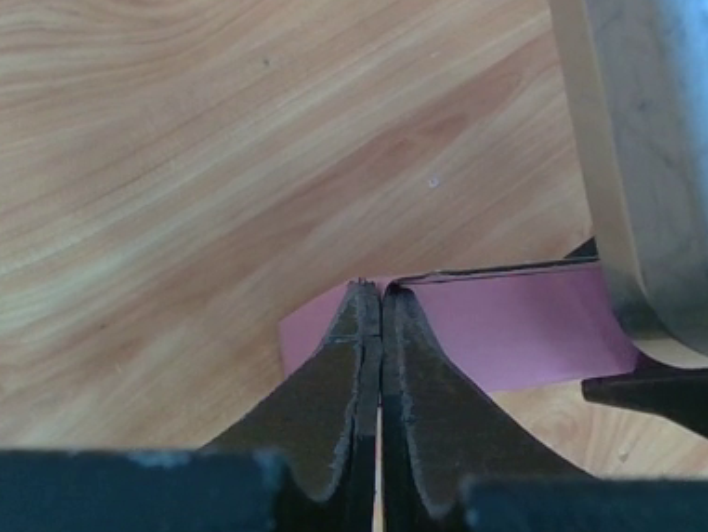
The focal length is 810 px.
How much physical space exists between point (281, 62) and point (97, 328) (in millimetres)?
97

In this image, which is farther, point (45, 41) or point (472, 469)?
point (45, 41)

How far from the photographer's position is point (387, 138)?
0.26 meters

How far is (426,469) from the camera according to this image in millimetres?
73

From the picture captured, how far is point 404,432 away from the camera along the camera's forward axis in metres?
0.09

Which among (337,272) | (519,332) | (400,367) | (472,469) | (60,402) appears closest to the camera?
(472,469)

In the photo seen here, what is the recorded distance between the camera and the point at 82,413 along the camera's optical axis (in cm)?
21.9

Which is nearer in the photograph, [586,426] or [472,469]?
[472,469]

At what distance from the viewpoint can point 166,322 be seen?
0.749ft

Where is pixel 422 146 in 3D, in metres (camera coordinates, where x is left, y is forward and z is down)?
(-0.022, 0.257, -0.039)

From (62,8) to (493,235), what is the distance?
14.9 centimetres

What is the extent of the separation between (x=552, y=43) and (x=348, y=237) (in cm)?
10.5

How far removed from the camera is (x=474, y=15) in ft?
0.89

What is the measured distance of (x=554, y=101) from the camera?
0.896ft

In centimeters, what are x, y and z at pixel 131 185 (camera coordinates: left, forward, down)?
(6.4, 23.2, -2.3)

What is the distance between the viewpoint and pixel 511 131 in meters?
0.27

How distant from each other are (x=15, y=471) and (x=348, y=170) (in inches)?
8.63

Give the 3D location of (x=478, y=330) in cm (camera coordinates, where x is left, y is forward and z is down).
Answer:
(-2.4, 15.7, 1.2)

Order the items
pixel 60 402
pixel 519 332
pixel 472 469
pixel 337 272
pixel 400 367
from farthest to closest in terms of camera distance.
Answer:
pixel 337 272
pixel 60 402
pixel 519 332
pixel 400 367
pixel 472 469

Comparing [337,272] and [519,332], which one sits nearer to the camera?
[519,332]

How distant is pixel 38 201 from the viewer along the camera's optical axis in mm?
225
